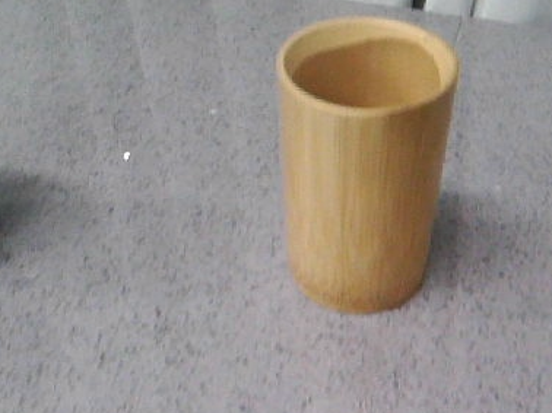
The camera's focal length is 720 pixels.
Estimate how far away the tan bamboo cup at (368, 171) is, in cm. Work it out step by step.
True span ≈ 14.5 cm
Edges: (368, 18), (368, 311)
Span in pixels = 311 - 18 = 293 px
Depth = focal length * true span / span in pixels = 720 * 14.5 / 293 = 35.6 cm
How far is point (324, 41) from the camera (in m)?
0.34
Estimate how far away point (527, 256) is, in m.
0.42
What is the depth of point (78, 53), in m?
0.55
